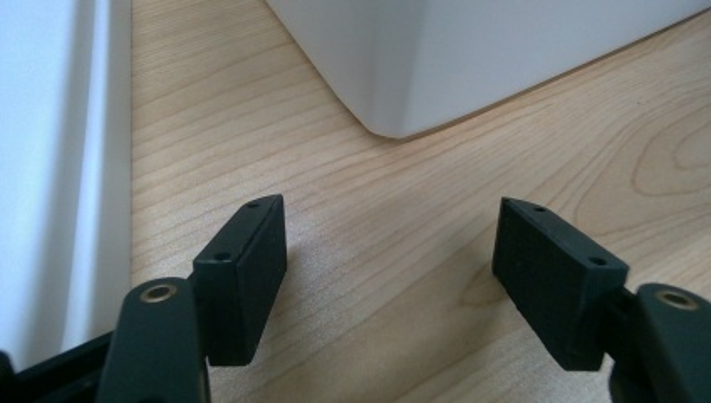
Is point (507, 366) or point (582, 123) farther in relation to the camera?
point (582, 123)

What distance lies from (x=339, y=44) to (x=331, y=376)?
95 mm

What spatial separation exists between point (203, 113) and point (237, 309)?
9.6cm

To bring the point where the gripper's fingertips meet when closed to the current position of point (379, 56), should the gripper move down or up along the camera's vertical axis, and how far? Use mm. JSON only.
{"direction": "up", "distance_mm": 46}

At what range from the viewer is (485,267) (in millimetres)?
109

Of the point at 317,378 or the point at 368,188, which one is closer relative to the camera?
the point at 317,378

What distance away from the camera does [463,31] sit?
93 mm

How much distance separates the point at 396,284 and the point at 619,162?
0.095 meters

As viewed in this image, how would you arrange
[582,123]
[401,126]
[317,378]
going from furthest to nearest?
[582,123]
[401,126]
[317,378]

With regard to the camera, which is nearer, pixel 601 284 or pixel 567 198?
pixel 601 284

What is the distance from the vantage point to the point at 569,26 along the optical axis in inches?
4.66

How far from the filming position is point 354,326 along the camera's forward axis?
3.91 inches

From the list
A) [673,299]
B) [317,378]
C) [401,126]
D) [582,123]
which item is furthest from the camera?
[582,123]

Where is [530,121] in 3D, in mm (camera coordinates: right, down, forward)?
(67, -31, 139)

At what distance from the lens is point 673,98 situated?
147 millimetres

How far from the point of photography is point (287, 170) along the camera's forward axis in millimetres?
124

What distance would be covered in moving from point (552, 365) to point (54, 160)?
0.140m

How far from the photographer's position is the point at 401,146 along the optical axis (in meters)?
0.131

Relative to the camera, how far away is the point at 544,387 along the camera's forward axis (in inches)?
3.66

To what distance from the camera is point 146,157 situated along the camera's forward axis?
125 mm

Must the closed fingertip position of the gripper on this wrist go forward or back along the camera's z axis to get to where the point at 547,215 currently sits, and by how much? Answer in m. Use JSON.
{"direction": "back", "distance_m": 0.032}

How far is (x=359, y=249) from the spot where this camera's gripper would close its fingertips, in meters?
0.011

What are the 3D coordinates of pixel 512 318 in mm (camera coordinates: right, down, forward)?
(44, 33, 102)

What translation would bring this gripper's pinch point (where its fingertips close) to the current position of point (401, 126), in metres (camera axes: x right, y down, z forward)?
(0.005, -0.032, 0.005)

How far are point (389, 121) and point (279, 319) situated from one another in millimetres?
68

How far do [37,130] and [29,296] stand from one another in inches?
1.84

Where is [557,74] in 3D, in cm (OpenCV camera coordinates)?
(8.0, -5.1, 14.4)
